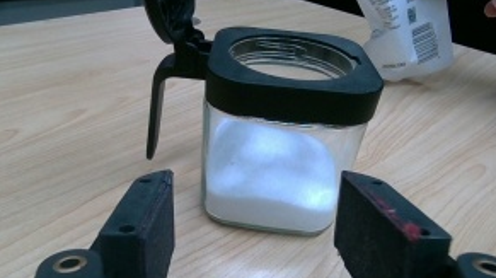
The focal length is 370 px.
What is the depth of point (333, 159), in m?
0.162
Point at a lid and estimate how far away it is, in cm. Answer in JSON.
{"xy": [178, 4], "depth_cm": 15.1}
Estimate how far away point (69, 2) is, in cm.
149.6
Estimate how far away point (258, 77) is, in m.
0.144
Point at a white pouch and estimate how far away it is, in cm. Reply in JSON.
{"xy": [409, 46], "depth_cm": 32.7}
